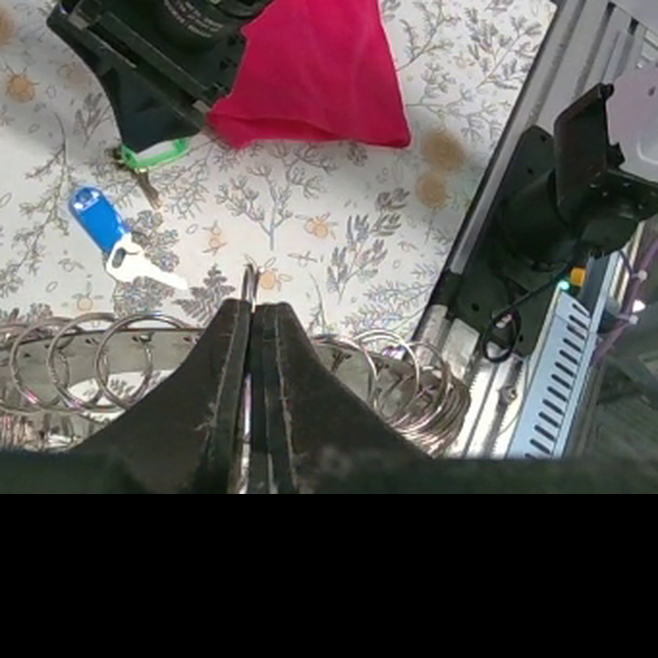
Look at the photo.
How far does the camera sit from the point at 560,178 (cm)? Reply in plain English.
About 50.9 cm from the camera.
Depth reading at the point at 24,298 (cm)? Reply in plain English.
The depth is 43.6 cm.
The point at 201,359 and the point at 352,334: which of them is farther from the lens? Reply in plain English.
The point at 352,334 is deeper.
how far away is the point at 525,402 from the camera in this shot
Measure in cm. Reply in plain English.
Close to 55.2 cm.
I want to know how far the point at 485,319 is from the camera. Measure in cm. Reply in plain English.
Its depth is about 55.6 cm.
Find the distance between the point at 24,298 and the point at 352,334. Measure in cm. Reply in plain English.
That's roughly 21.5 cm.
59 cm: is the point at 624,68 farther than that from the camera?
Yes
